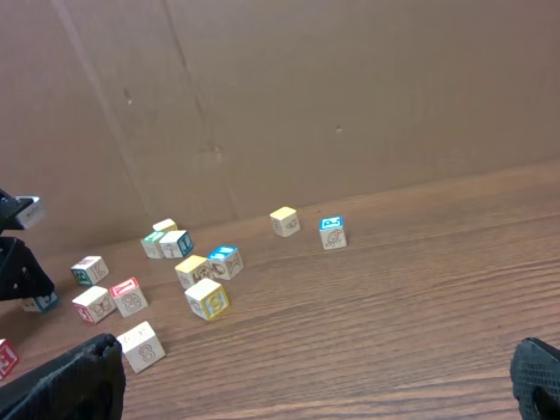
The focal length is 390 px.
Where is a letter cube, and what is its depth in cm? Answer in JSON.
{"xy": [89, 271], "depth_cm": 53.4}
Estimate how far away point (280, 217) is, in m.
0.546
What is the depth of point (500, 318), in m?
0.332
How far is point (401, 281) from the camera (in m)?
0.406
